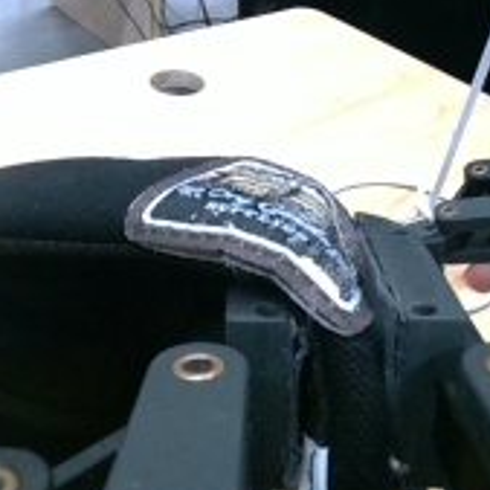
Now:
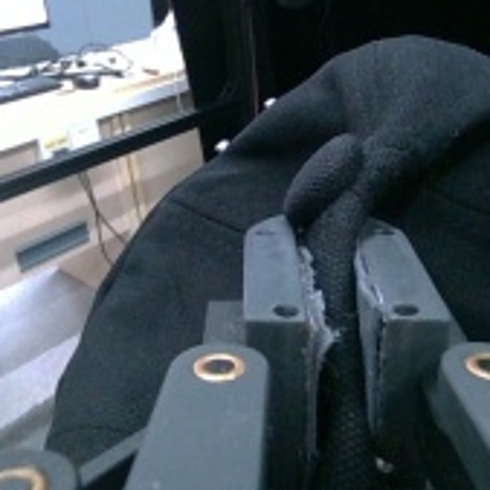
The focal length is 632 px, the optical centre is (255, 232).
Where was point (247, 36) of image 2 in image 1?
out of view
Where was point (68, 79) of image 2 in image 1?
out of view
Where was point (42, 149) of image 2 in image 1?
out of view
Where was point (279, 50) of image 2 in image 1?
out of view
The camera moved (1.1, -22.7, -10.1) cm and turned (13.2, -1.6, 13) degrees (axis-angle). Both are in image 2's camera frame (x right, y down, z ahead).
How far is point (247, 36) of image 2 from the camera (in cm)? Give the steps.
Same point in image 1: out of view, so can't triangulate
Depth ≈ 138.7 cm
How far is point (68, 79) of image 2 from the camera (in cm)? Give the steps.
Same point in image 1: out of view, so can't triangulate
Depth ≈ 176.6 cm
